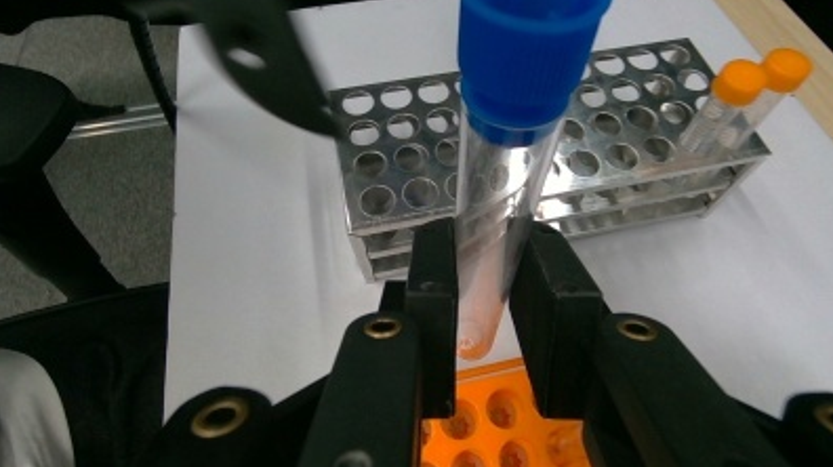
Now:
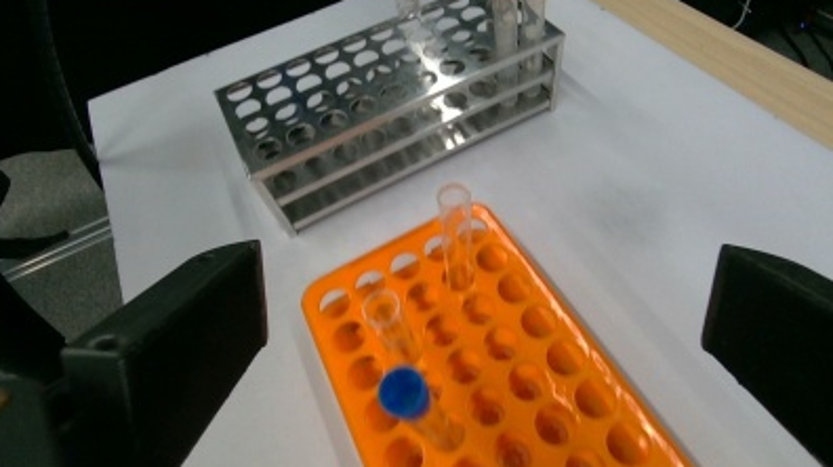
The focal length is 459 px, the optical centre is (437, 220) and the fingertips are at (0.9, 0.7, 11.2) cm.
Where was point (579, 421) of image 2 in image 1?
out of view
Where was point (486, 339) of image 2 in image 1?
out of view
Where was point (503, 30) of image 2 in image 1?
[697, 131]
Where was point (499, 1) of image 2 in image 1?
[716, 104]
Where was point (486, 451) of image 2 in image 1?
out of view
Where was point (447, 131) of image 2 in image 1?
[588, 216]
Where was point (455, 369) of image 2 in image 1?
out of view
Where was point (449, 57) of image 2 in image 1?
[620, 141]
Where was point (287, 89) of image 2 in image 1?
[415, 124]
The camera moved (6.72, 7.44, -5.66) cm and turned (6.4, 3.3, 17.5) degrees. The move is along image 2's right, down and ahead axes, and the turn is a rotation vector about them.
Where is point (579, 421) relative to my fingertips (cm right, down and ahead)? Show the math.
Match in image 1: out of view, so can't triangulate
Depth by eye ≈ 20.7 cm
Right of the camera = (x - centre x) · depth / focal length = (579 - 437) · 20.7 / 459 = 6.4 cm
Down from the camera = (y - centre y) · depth / focal length = (421 - 220) · 20.7 / 459 = 9.1 cm
From the fingertips = (right, down, depth) - fingertips = (6.4, 9.1, 20.7) - (0.9, 0.7, 11.2) = (5.5, 8.4, 9.5) cm
Between the fingers? no
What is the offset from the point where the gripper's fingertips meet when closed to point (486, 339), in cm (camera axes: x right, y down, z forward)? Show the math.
Match in image 1: out of view, so can't triangulate
Depth by eye ≈ 23.6 cm
Right of the camera = (x - centre x) · depth / focal length = (486 - 437) · 23.6 / 459 = 2.5 cm
Down from the camera = (y - centre y) · depth / focal length = (339 - 220) · 23.6 / 459 = 6.1 cm
From the fingertips = (right, down, depth) - fingertips = (2.5, 6.1, 23.6) - (0.9, 0.7, 11.2) = (1.6, 5.4, 12.4) cm
Between the fingers? no
